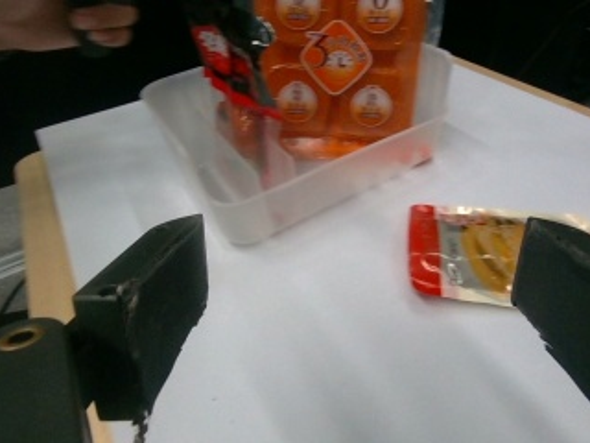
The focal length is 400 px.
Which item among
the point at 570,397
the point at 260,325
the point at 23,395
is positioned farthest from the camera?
the point at 260,325

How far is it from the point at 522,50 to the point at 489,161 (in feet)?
4.272

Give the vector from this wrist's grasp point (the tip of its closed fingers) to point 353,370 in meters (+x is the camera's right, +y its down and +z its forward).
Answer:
(0.018, 0.081, 0.122)

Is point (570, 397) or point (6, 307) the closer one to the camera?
point (570, 397)

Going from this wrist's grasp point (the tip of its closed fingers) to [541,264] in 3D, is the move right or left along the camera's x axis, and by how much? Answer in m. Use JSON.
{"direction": "right", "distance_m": 0.036}

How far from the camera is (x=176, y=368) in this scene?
0.817 feet

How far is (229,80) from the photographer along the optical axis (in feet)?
0.956

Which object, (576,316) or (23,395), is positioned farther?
(576,316)

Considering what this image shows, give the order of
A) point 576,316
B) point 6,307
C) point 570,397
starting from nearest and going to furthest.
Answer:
point 576,316
point 570,397
point 6,307

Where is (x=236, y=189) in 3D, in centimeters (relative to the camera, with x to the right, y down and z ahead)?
(-5.0, -2.8, 35.6)

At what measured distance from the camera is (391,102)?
0.358 metres

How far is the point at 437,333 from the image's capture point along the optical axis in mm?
243

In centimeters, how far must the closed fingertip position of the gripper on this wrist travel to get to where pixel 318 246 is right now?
19.8

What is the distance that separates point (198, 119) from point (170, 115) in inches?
1.02

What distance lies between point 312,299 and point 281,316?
24 mm

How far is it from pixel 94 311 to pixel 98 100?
4.419 feet

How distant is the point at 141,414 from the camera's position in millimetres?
70

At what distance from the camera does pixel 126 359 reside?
6.6cm

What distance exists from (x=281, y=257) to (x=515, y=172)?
0.736ft

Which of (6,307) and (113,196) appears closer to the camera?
(113,196)

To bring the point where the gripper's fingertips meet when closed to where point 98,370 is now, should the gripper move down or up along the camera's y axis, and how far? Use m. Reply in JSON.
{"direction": "down", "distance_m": 0.018}

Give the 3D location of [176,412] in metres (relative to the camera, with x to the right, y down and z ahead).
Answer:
(-0.066, 0.107, 0.229)

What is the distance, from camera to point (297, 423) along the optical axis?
0.707ft

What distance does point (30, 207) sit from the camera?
0.408 meters

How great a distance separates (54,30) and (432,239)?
0.316 metres

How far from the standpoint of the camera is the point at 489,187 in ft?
1.105

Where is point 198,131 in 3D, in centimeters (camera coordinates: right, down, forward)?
(-9.0, -8.4, 38.3)
